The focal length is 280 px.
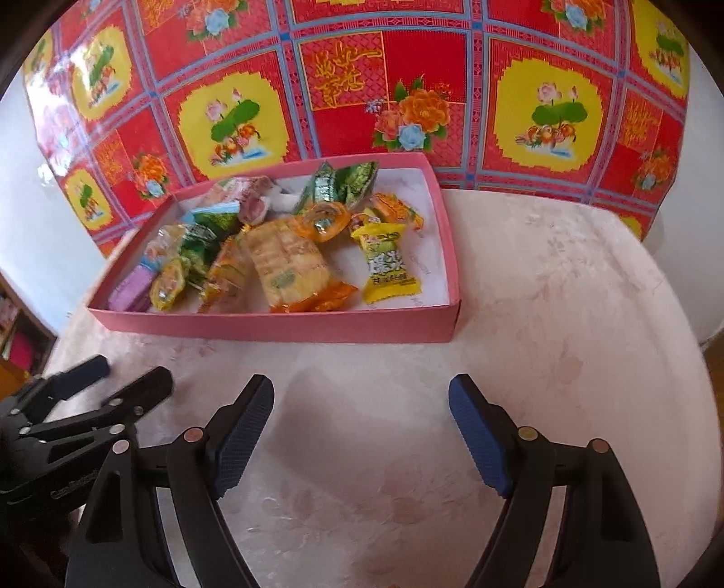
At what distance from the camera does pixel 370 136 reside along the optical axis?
21.2 cm

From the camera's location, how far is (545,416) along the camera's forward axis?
105 mm

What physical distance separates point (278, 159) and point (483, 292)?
216mm

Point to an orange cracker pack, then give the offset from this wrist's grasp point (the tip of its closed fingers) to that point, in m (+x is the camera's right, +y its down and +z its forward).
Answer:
[294,267], offset (-0.039, -0.056, 0.022)

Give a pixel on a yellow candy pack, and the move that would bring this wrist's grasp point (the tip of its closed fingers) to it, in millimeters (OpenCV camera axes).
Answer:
(389,267), offset (14, -56, 22)

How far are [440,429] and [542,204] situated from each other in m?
0.22

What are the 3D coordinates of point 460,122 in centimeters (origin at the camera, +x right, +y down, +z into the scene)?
(8.4, -15.4, 19.0)

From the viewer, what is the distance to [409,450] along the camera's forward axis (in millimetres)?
107

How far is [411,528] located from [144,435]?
0.513ft

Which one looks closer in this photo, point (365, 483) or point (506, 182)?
point (365, 483)

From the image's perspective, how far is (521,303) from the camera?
0.15 m

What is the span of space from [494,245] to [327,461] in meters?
0.17

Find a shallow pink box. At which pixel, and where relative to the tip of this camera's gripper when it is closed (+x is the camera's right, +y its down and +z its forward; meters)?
[281, 328], offset (-0.041, -0.024, 0.004)

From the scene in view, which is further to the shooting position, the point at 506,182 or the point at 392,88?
the point at 506,182

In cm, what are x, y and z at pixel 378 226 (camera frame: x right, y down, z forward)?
(0.9, -4.5, 16.0)

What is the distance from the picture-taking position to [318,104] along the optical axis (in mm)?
189

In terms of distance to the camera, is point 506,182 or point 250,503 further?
point 506,182

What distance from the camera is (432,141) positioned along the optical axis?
209 mm

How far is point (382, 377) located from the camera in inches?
5.12

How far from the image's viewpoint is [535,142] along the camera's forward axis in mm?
186
